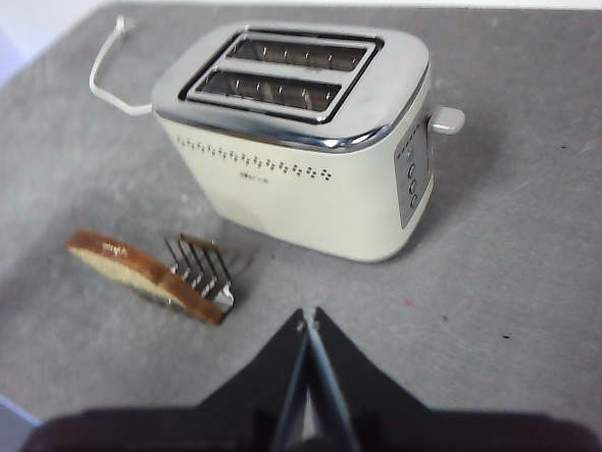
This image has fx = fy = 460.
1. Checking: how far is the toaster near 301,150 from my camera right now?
Roughly 0.359 m.
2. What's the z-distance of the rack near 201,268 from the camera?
Roughly 0.518 m.
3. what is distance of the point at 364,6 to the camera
Roughly 0.799 m.
